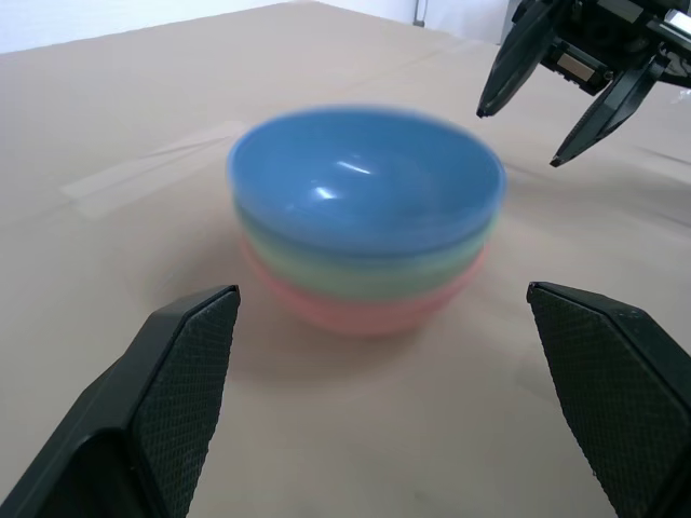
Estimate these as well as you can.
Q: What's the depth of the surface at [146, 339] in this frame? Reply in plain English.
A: From where the picture was taken, the surface at [146, 339] is about 2.8 inches away.
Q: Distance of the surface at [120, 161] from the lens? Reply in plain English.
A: The z-distance from the camera to the surface at [120, 161] is 14.0 inches.
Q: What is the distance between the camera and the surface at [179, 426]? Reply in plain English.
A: The z-distance from the camera to the surface at [179, 426] is 2.7 inches.
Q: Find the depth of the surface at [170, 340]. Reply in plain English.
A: The estimated depth of the surface at [170, 340] from the camera is 2.7 inches.
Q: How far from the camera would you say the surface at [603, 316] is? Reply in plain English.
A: From the lens, the surface at [603, 316] is about 2.9 inches away.
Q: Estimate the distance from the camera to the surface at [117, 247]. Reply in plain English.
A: The surface at [117, 247] sits 10.9 inches from the camera.
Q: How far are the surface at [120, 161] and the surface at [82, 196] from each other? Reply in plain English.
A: The actual distance between the surface at [120, 161] and the surface at [82, 196] is close to 2.1 inches.
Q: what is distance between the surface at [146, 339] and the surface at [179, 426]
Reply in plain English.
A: The surface at [146, 339] and the surface at [179, 426] are 0.6 inches apart.
